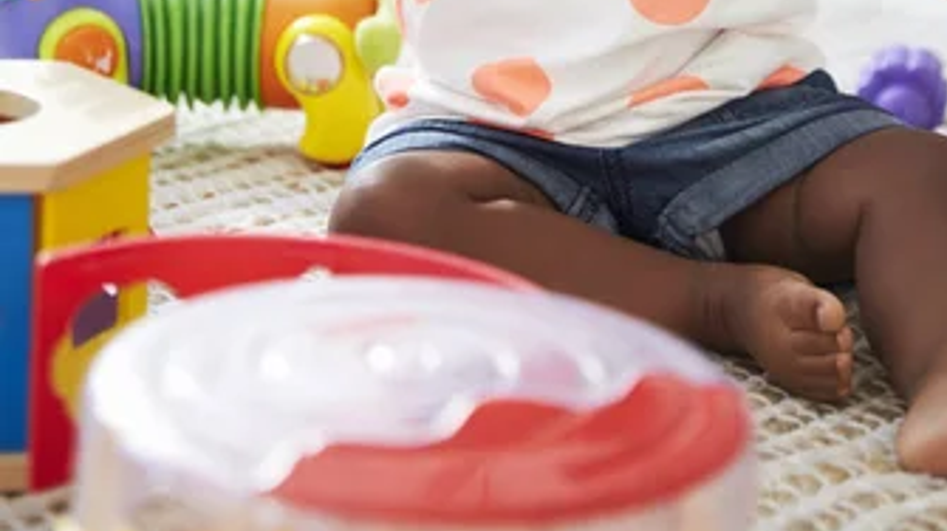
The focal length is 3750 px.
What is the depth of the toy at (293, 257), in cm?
128.2
